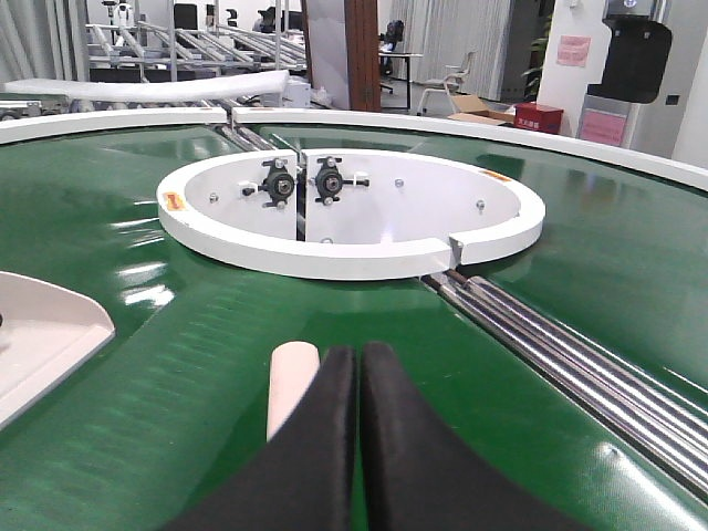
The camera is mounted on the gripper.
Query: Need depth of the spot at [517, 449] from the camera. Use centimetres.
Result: 43.2
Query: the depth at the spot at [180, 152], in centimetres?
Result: 121.4
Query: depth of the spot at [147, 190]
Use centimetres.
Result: 94.9
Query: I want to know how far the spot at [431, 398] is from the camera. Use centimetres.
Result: 48.4
